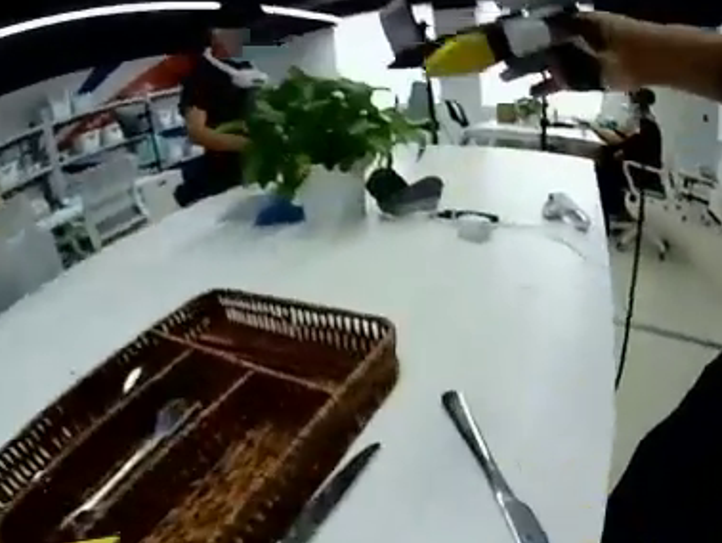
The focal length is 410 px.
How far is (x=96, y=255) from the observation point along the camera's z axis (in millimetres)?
950

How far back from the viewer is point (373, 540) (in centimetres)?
20.6

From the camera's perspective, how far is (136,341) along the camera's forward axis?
0.372 metres

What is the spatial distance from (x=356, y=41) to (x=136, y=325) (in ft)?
19.170

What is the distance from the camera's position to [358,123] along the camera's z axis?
0.652m

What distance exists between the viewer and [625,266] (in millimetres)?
2150

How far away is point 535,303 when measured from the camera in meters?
0.453

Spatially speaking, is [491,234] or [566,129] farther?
[566,129]

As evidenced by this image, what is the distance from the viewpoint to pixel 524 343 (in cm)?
38.2

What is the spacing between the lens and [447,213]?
0.766 metres

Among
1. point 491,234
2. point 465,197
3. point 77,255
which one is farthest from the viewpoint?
point 77,255

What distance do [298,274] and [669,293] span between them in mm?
2220

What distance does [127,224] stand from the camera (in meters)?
2.544

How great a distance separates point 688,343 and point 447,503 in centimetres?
189.9

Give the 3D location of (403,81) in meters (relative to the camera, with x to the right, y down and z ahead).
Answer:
(0.569, -2.625, 5.068)

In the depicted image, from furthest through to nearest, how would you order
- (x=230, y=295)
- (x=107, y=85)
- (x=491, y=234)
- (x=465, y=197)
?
(x=107, y=85)
(x=465, y=197)
(x=491, y=234)
(x=230, y=295)

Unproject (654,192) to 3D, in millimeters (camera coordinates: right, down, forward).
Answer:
(1925, -643, 2154)

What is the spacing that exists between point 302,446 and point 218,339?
24.3 cm

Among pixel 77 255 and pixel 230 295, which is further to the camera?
pixel 77 255

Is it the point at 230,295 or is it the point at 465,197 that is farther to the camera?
the point at 465,197

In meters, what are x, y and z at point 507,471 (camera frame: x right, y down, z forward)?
(0.103, 0.135, 0.242)

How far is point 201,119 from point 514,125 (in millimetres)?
3229

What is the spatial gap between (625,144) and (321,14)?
15.414 feet
